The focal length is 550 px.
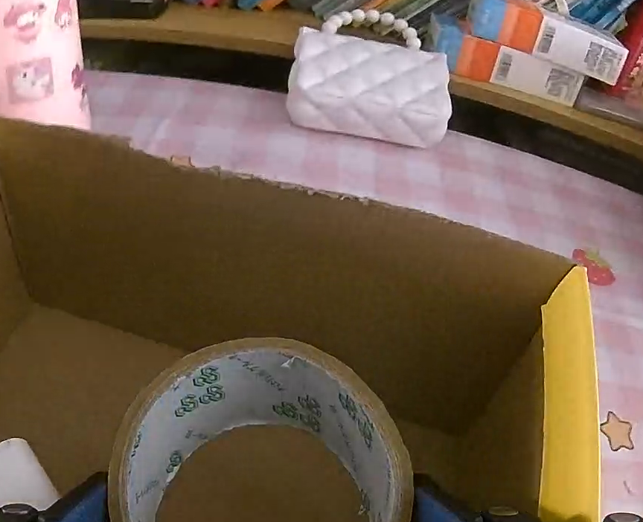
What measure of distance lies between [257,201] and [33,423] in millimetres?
147

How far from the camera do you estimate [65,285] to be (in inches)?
9.95

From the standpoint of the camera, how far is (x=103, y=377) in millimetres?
248

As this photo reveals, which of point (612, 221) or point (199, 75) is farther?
point (199, 75)

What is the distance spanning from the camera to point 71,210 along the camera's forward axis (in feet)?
0.71

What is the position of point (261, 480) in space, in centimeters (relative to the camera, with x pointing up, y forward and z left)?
(-9.4, 22.4, 2.5)

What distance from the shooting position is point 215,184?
0.19 m

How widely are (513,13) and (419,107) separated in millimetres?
143

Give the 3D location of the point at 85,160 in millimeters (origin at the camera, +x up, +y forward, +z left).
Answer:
(41, 198, 88)

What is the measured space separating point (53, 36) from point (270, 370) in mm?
253

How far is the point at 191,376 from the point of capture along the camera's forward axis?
14.2cm

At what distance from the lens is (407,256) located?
192mm

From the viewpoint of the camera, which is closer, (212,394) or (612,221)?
(212,394)

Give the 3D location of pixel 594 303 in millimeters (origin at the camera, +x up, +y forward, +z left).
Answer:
(-23, 349, -188)

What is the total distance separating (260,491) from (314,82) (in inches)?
11.53

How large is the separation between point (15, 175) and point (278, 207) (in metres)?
0.12

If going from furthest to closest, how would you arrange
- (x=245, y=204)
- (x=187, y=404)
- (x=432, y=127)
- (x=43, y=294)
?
(x=432, y=127) → (x=43, y=294) → (x=245, y=204) → (x=187, y=404)

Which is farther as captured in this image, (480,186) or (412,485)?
(480,186)

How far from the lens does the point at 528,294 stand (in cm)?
18.8

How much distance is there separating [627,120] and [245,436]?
0.48m

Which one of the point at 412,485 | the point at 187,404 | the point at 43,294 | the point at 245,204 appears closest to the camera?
the point at 412,485

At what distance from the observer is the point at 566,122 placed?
0.48 meters

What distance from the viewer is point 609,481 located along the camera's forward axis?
0.825 ft
